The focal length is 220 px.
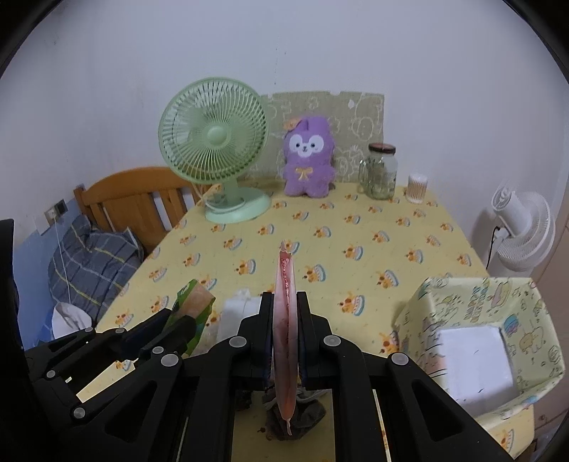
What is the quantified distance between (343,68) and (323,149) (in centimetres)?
25.2

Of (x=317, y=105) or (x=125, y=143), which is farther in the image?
(x=125, y=143)

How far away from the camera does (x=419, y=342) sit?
15.5 cm

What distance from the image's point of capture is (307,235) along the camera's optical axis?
427mm

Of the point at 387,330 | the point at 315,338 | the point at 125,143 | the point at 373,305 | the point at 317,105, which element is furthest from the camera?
the point at 125,143

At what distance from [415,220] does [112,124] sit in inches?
43.76

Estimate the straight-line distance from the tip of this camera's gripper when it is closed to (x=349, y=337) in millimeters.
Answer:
163

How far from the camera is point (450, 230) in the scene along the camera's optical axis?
0.389m

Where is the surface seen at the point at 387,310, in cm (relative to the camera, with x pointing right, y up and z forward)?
(14.4, -9.2, 26.8)

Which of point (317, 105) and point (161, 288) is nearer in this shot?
point (161, 288)

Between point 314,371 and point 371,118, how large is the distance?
2.064 feet

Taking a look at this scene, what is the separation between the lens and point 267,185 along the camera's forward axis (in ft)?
2.103

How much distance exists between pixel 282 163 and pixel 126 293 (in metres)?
0.540

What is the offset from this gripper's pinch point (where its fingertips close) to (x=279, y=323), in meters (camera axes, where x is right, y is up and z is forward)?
(-0.003, 0.002, -0.039)

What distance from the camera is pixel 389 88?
0.432 meters

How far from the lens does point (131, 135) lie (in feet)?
2.047

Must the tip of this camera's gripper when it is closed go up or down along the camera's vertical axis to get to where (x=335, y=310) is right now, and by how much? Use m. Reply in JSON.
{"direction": "down", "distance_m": 0.054}

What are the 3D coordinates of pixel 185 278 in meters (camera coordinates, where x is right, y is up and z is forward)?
(-0.172, -0.062, 0.358)

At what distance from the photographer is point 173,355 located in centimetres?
6.6

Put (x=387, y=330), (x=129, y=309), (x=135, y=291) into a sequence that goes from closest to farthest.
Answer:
(x=387, y=330), (x=129, y=309), (x=135, y=291)

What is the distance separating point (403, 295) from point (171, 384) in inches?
12.41

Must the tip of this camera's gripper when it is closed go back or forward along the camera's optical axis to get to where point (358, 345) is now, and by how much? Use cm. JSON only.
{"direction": "forward", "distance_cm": 10.5}

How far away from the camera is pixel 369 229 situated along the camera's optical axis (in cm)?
42.5

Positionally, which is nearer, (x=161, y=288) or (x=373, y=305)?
(x=373, y=305)

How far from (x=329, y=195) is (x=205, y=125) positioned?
35.8cm

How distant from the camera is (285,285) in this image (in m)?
0.097

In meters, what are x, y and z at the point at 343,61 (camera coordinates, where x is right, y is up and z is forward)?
(0.161, 0.483, 0.415)
